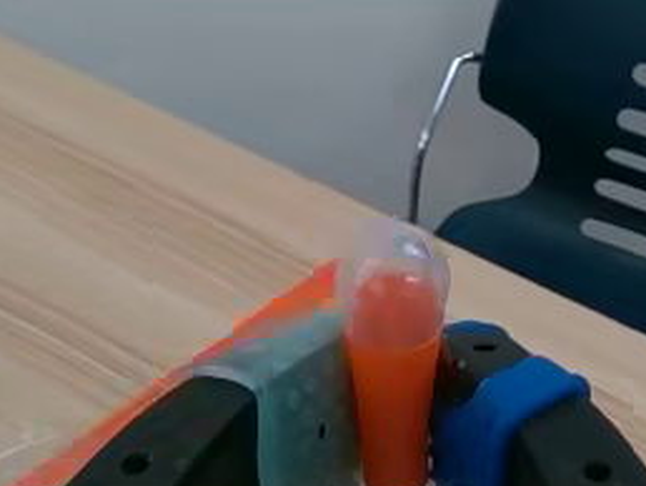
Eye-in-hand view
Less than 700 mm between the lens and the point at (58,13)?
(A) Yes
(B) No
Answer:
B
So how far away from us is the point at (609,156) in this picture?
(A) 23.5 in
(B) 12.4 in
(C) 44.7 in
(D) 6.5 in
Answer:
C
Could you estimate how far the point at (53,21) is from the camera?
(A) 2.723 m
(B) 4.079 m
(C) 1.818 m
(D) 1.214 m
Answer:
D
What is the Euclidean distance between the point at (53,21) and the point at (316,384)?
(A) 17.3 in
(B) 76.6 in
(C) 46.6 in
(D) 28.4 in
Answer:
C
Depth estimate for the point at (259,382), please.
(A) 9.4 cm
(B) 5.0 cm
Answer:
A
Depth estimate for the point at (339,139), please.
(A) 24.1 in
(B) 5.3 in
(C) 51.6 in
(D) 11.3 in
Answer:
C
